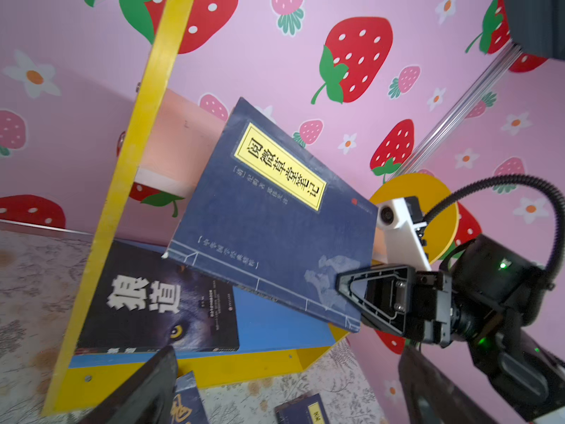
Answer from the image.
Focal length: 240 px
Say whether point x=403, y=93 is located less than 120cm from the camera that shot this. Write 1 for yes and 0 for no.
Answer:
1
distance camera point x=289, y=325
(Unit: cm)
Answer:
50.9cm.
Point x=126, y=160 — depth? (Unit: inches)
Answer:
6.5in.
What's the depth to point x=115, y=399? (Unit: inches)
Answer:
2.5in.
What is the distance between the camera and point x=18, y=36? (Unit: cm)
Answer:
36.9cm.
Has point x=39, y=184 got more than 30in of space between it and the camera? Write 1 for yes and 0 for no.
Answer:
0
